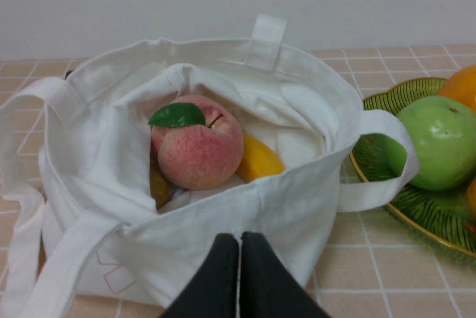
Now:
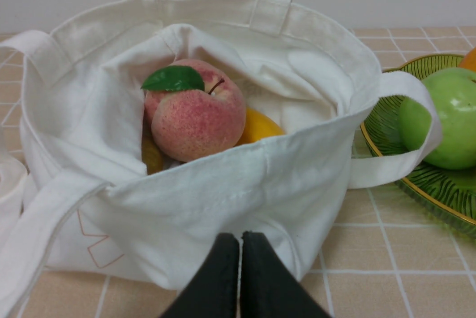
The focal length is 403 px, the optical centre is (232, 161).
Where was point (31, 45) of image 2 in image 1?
[50, 91]
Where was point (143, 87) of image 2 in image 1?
[150, 122]
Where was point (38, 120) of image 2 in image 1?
[58, 161]
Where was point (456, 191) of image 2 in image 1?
[438, 211]
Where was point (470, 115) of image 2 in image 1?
[448, 142]
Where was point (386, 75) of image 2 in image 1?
[367, 113]
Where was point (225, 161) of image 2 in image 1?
[225, 200]
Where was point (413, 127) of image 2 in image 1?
[396, 151]
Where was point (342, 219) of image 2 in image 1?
[334, 239]
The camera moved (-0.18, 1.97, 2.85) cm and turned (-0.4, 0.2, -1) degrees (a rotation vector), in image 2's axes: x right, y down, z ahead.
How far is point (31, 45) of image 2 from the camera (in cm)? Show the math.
Match in image 1: (50, 91)
Lens distortion: small
Corrected for the turn = (50, 91) rotated by (0.4, -0.2, 1) degrees = (49, 85)
Shift in y = 85 - 45 = 40 px
Pixels from centre = 85 - 161 = -76 px
Depth = (focal length * move down - pixels from centre * move ahead) / shift = (403 * 1.97 - (-76) * 2.85) / 40 = (793.91 - (-216.6)) / 40 = 1010.51 / 40 = 25.3 cm
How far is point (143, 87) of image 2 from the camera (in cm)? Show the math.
Match in image 1: (150, 122)
Lens distortion: small
Corrected for the turn = (150, 122) rotated by (0.4, -0.2, 1) degrees = (149, 118)
Shift in y = 118 - 87 = 31 px
Pixels from centre = 118 - 161 = -43 px
Depth = (focal length * move down - pixels from centre * move ahead) / shift = (403 * 1.97 - (-43) * 2.85) / 31 = (793.91 - (-122.55)) / 31 = 916.46 / 31 = 29.6 cm
